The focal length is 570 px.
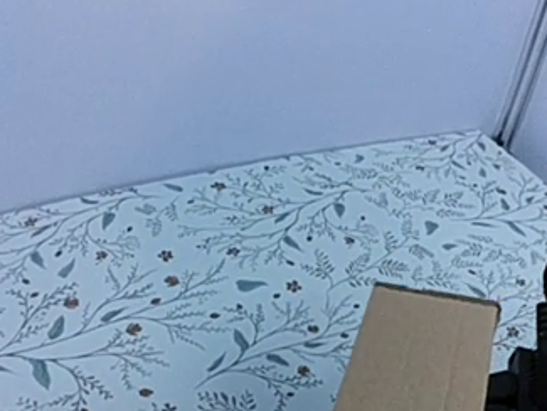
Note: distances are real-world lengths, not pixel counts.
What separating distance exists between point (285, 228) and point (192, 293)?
0.15m

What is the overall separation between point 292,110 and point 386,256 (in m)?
0.24

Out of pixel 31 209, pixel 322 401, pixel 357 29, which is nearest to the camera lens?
pixel 322 401

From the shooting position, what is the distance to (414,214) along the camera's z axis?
72.7cm

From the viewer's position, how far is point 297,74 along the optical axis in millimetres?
734

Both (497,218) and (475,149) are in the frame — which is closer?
(497,218)

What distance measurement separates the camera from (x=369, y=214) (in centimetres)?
71.2

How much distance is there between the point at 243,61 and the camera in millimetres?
688

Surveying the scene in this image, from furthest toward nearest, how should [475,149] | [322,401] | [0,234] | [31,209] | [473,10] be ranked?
[475,149] > [473,10] > [31,209] > [0,234] > [322,401]

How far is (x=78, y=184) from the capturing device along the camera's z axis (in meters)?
0.68

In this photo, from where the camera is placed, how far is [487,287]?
628 millimetres

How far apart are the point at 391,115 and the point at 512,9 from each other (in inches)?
10.51

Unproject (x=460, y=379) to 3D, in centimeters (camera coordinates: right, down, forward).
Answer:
(7.7, 7.1, 21.9)

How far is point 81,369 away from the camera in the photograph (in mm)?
483

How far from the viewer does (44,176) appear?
0.65 m

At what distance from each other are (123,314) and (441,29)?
0.59 metres

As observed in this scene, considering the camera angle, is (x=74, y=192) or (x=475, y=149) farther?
(x=475, y=149)

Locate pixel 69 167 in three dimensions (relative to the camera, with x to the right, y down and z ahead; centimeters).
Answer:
(-24.5, -4.9, 66.3)

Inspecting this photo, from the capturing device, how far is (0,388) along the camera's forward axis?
0.46 meters

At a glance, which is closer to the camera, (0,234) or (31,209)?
(0,234)

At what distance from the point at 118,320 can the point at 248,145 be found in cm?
32.2

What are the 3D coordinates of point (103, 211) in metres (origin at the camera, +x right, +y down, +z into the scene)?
(-0.203, 0.004, 0.666)

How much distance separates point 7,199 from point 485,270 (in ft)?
1.91
